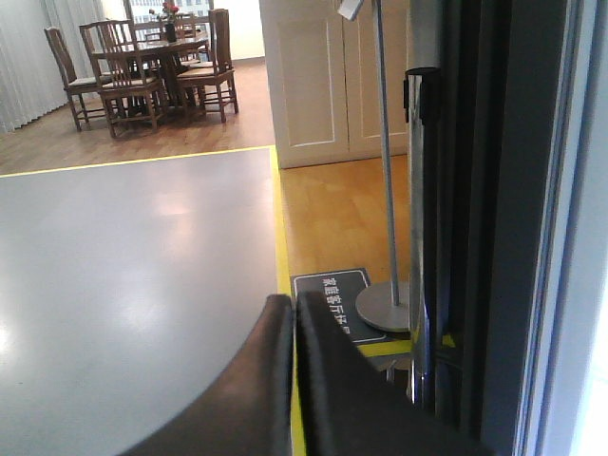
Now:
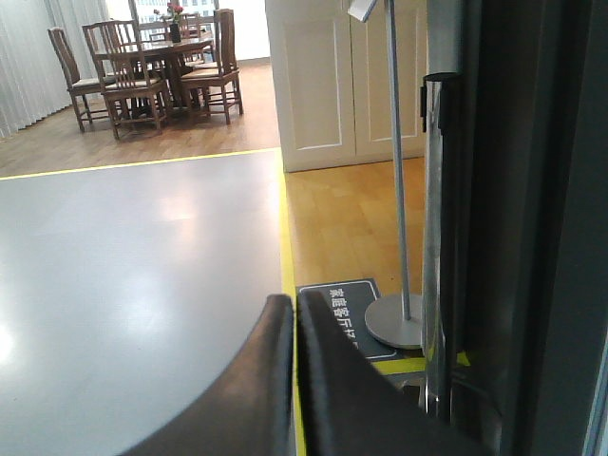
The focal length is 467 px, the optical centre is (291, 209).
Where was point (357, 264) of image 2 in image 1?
[349, 255]
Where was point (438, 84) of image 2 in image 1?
[419, 77]
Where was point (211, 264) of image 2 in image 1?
[208, 257]
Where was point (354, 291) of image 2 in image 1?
[346, 279]
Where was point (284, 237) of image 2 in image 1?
[279, 230]
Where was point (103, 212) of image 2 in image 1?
[101, 208]
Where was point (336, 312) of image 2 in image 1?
[329, 299]
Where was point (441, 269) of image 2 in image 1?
[424, 251]
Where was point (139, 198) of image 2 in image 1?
[136, 194]
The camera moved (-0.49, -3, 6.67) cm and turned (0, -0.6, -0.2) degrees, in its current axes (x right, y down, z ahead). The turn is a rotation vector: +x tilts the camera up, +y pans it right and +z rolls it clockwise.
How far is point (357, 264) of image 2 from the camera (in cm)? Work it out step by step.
Match in image 1: (349, 255)
Lens distortion: small
Corrected for the turn = (349, 255) rotated by (0, 0.6, 0.2) degrees = (354, 255)
Shift in y = 255 - 264 = -9 px, too small to triangulate
Estimated depth ≈ 194.5 cm
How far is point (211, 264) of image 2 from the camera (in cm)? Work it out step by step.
Match in image 1: (208, 257)
Lens distortion: small
Corrected for the turn = (208, 257) rotated by (0, 0.6, 0.2) degrees = (213, 257)
Shift in y = 257 - 264 = -7 px, too small to triangulate
Estimated depth ≈ 211.2 cm
